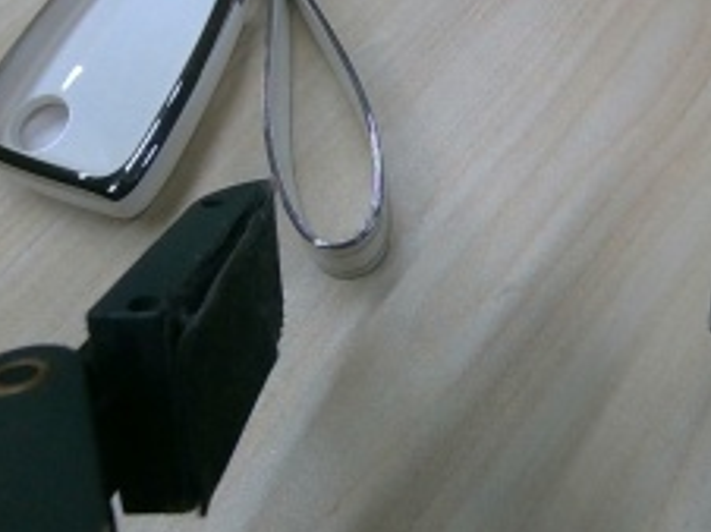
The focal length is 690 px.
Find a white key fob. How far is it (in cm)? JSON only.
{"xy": [95, 89], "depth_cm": 13.9}
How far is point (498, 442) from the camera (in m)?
0.12
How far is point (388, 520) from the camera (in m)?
0.12
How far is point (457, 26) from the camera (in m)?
0.16
